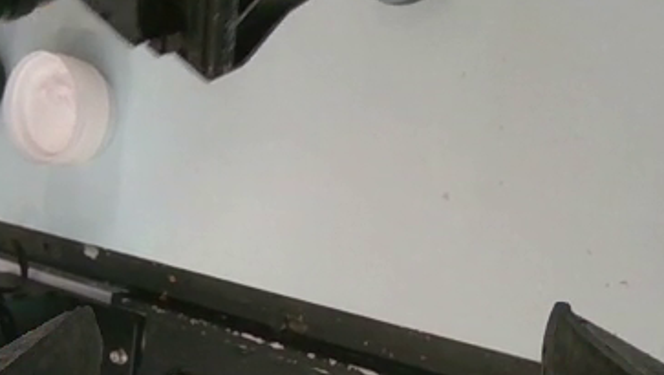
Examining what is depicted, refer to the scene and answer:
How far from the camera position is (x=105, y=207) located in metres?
0.668

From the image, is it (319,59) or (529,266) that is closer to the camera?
(529,266)

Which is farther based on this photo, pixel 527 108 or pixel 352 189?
pixel 352 189

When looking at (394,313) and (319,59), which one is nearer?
(394,313)

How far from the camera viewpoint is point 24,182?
731 millimetres

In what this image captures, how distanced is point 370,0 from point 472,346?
23.4 cm

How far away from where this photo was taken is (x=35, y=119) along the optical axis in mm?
669

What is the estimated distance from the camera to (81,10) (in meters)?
0.692

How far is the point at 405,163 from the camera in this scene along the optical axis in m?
0.511

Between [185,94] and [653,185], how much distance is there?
354 millimetres

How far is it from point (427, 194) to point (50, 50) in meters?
0.399

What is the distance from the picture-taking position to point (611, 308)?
43.5 centimetres

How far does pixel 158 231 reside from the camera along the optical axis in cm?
63.2

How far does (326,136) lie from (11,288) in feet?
1.176

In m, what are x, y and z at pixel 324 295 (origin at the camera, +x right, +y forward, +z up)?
(-0.005, 0.542, -0.075)

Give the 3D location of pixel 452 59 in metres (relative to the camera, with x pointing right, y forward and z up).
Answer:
(0.075, 0.495, 0.078)

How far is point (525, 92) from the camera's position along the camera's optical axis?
468 millimetres

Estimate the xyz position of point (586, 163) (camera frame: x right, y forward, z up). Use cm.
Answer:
(14.3, 44.6, 1.3)

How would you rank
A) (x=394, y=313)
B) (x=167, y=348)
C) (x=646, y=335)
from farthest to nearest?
(x=167, y=348) → (x=394, y=313) → (x=646, y=335)

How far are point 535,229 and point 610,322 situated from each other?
0.221 feet

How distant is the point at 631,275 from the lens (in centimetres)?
43.0

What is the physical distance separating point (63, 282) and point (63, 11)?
9.44 inches

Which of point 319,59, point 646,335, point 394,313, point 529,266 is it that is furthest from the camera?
point 319,59
